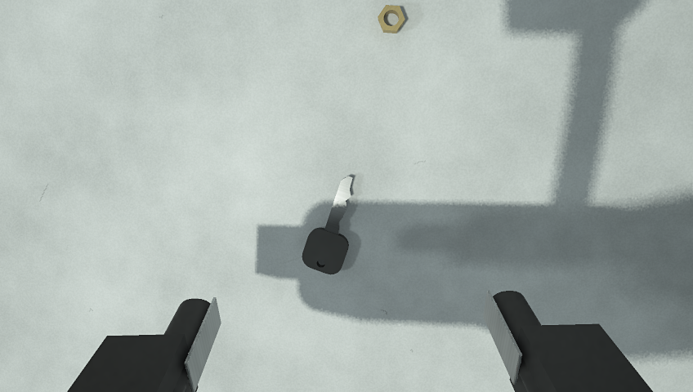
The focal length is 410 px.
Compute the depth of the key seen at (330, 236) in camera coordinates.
7.2 inches
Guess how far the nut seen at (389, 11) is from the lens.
6.5 inches
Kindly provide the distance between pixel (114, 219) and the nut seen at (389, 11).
6.3 inches
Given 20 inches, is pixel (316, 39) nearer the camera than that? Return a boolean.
true
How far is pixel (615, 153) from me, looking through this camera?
6.7 inches
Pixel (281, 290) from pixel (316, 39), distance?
4.5 inches
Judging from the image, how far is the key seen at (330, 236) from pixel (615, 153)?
4.9 inches
